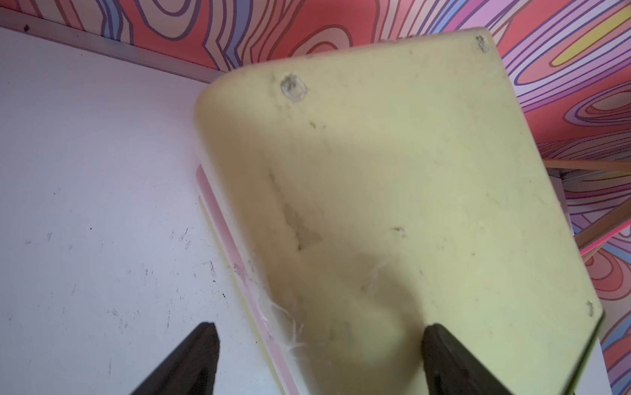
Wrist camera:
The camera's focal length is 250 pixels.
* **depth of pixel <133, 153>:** 27.3 cm.
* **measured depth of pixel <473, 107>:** 13.6 cm.
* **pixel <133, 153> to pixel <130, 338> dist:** 17.0 cm.
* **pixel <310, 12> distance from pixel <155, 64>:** 19.4 cm.
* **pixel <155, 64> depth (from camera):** 31.0 cm.
